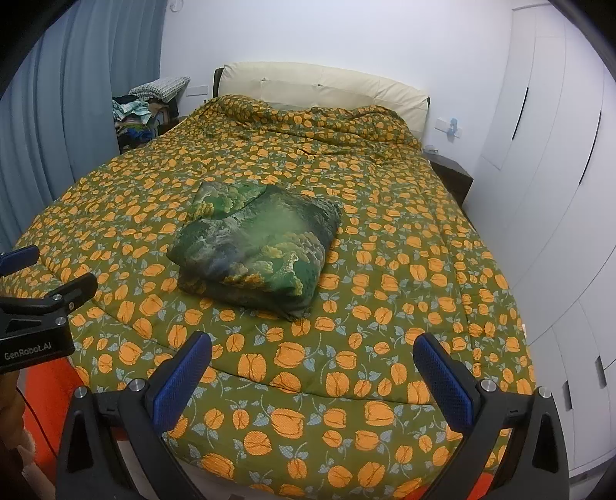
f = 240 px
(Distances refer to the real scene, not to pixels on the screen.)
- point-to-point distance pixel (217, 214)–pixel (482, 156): 84.9 inches
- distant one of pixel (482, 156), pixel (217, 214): pixel (482, 156)
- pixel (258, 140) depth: 43.0 inches
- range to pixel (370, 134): 51.1 inches
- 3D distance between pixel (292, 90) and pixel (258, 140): 26.8 inches
